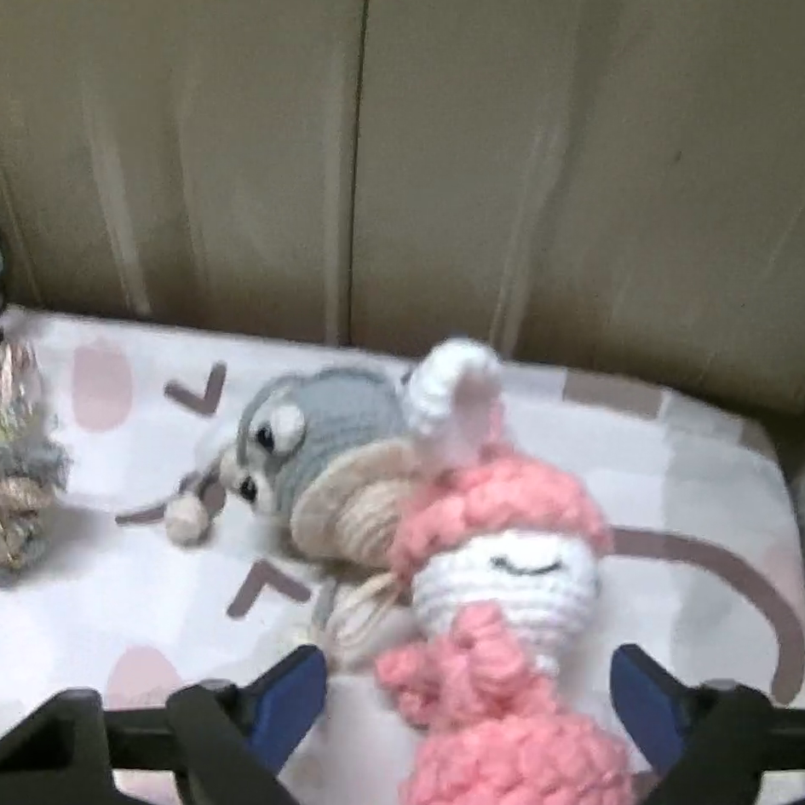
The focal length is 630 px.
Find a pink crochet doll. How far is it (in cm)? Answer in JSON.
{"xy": [497, 548], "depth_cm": 14.1}
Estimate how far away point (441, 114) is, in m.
0.176
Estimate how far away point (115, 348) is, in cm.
21.9
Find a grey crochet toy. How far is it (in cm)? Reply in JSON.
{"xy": [322, 451], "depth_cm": 16.4}
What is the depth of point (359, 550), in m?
0.170
